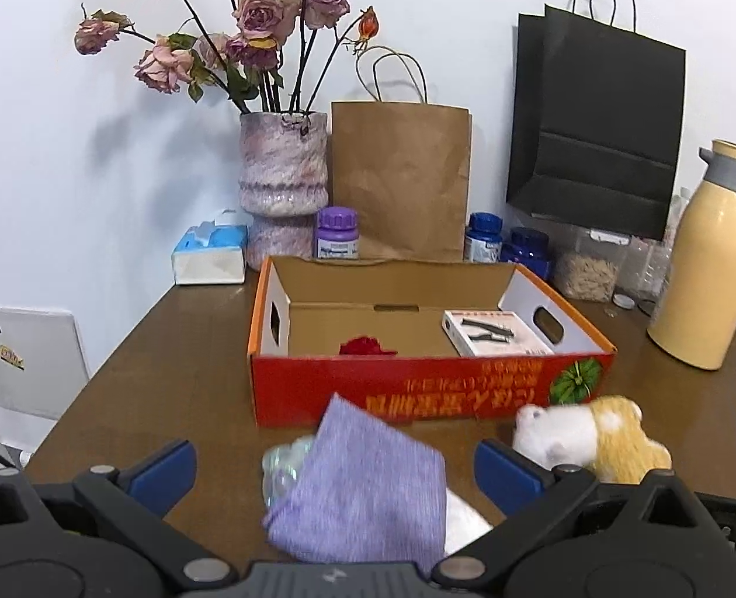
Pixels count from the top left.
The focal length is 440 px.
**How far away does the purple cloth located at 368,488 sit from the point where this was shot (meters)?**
0.245 m.

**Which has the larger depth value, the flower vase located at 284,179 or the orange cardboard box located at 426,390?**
The flower vase.

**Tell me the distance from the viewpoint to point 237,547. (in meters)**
0.234 m.

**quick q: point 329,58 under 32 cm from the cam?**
No.

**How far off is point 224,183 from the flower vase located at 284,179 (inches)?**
7.5 in.

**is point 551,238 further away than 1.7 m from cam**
No.

